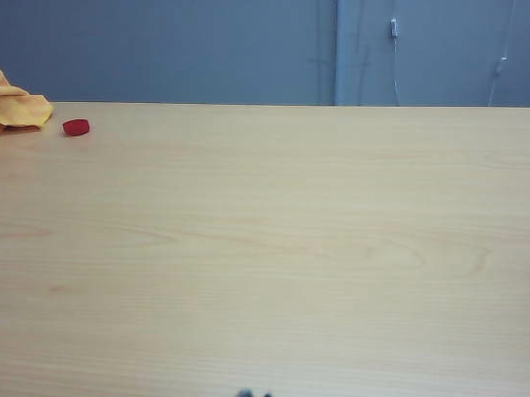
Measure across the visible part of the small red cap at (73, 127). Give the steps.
Real span ≈ 3.5 cm
Opposite edges: (63, 130), (89, 125)
Span in the image = √((89 − 63)² + (130 − 125)²) = 26 px
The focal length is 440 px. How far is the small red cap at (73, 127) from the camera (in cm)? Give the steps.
Distance from the camera = focal length × real span / span in the image = 440 × 3.5 / 26 = 59.2 cm
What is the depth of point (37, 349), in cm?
29.1
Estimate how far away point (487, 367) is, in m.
0.271
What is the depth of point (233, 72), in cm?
183.2
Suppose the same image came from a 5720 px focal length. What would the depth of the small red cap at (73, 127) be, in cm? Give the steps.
Distance from the camera = focal length × real span / span in the image = 5720 × 3.5 / 26 = 770.0 cm
